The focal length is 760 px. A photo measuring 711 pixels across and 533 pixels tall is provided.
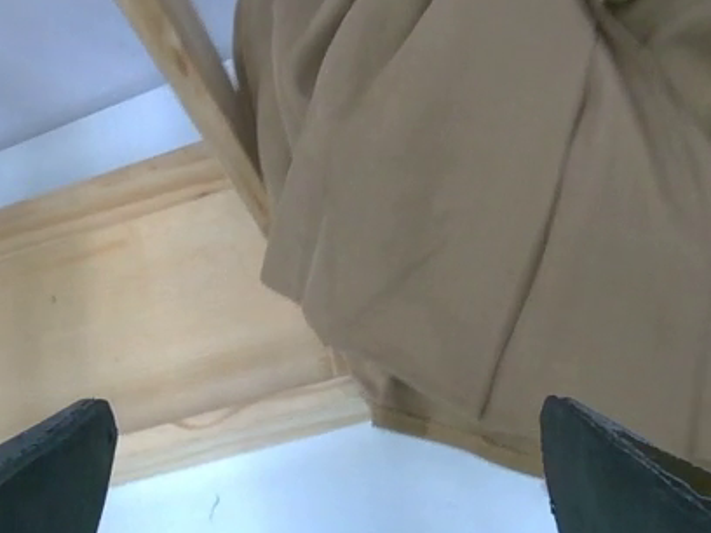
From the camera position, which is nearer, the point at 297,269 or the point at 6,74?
the point at 297,269

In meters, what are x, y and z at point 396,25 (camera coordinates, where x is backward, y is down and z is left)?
(-0.305, -0.094, -0.016)

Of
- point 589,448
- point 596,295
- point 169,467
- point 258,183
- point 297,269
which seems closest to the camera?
point 589,448

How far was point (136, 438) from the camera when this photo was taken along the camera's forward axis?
19.04 inches

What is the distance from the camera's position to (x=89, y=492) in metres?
0.131

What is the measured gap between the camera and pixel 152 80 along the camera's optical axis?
0.701 meters

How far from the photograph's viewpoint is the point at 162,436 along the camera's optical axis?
47.7 centimetres

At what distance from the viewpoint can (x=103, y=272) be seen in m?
0.606

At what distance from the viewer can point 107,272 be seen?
0.605 metres

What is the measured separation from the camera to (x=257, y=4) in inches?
14.56

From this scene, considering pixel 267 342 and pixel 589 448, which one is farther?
pixel 267 342

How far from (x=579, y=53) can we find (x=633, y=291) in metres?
0.092

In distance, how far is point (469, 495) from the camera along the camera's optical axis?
46.9cm

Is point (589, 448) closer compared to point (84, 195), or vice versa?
point (589, 448)

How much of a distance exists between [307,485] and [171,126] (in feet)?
1.149

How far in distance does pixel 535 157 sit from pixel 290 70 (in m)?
0.113

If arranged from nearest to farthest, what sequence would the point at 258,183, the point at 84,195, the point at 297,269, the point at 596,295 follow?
the point at 596,295, the point at 297,269, the point at 258,183, the point at 84,195

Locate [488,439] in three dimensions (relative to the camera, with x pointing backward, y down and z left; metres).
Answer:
(-0.308, 0.072, -0.055)

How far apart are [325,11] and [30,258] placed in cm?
41.0

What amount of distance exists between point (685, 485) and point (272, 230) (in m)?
0.253

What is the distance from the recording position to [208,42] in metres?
0.353

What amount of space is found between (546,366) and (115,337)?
390 mm

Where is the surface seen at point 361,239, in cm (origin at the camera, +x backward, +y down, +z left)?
(-30.2, -1.0, -0.2)
